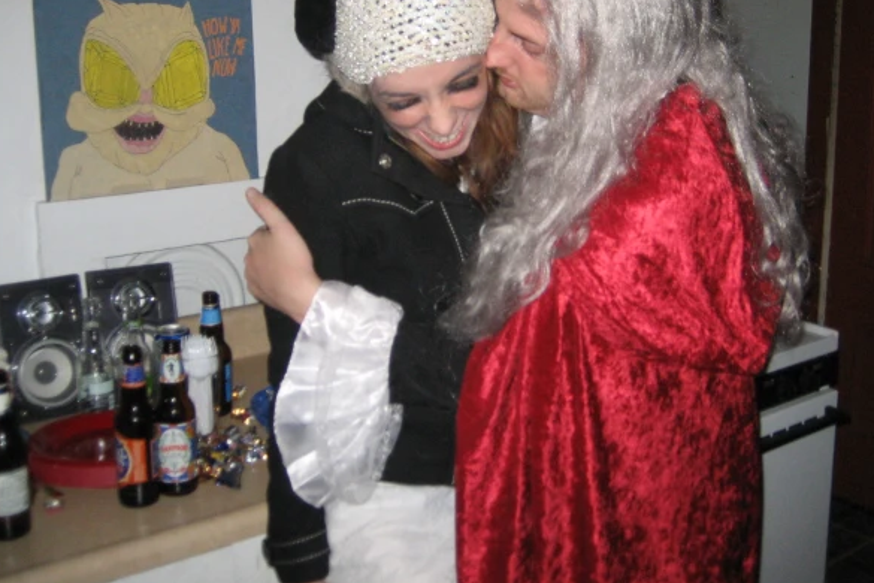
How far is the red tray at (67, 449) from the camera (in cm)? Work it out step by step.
Edge pixels: (28, 449), (114, 449)
Actual size ≈ 14.0 cm
Size in the image = 114 - 28 = 86 px
Focal length ≈ 880 px
Depth = focal length * actual size / size in the image = 880 * 14.0 / 86 = 143.3 cm
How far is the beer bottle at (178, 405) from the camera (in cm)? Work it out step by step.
Edge pixels: (174, 335), (174, 496)
Actual size ≈ 24.3 cm
Size in the image = 496 - 335 = 161 px
Depth = focal length * actual size / size in the image = 880 * 24.3 / 161 = 132.8 cm
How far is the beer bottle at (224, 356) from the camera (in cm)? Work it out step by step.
Edge pixels: (204, 291), (230, 413)
Actual size ≈ 22.9 cm
Size in the image = sqrt((230 - 204)^2 + (413 - 291)^2) = 125 px
Depth = focal length * actual size / size in the image = 880 * 22.9 / 125 = 161.2 cm
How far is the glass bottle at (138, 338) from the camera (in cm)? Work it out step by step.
Edge pixels: (118, 297), (118, 402)
Actual size ≈ 19.5 cm
Size in the image = 402 - 297 = 105 px
Depth = focal length * actual size / size in the image = 880 * 19.5 / 105 = 163.4 cm
